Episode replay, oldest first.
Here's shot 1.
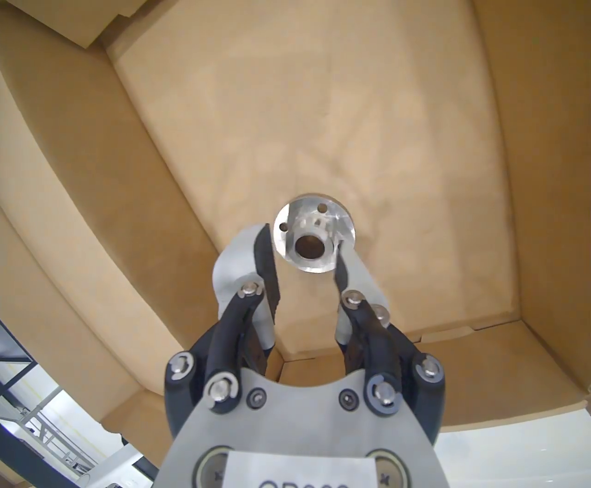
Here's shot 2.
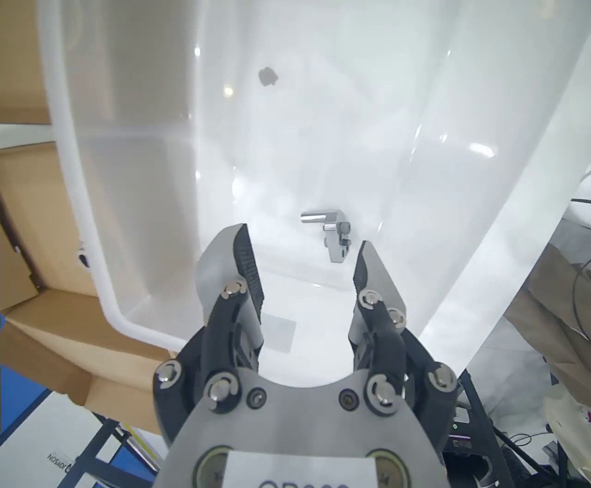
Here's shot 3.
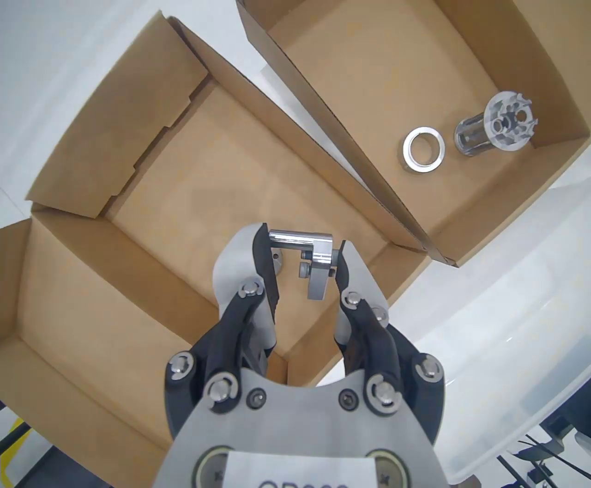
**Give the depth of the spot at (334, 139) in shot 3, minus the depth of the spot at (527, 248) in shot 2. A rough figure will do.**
65 millimeters

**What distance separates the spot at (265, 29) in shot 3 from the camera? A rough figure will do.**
210 millimeters

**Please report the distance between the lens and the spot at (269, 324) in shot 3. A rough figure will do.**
97 millimeters

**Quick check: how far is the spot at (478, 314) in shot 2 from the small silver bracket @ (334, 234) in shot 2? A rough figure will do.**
150 millimeters

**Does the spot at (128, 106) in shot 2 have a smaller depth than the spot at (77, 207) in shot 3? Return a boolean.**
True

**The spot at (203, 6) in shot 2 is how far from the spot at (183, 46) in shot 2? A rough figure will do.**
29 millimeters

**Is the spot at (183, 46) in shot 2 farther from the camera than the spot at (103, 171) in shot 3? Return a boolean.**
False

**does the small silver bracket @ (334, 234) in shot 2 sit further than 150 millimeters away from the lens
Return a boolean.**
True

